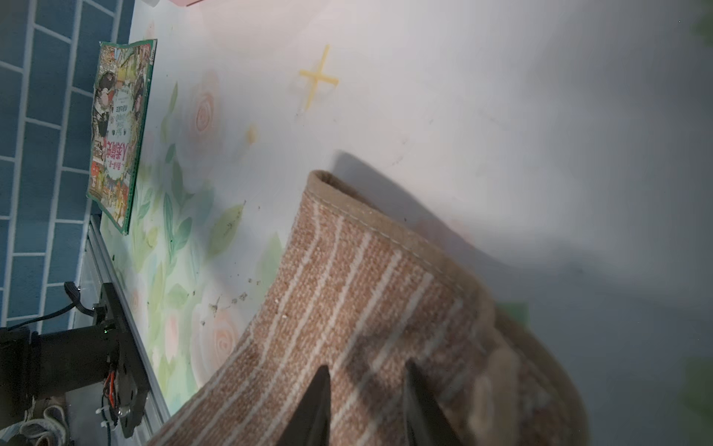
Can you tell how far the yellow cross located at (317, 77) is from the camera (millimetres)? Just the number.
134
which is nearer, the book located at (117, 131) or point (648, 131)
point (648, 131)
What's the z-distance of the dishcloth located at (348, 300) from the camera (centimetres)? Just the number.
10.3
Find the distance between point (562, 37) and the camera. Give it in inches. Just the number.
2.9
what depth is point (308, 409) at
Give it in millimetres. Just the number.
71
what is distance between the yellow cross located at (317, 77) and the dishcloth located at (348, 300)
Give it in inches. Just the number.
4.3
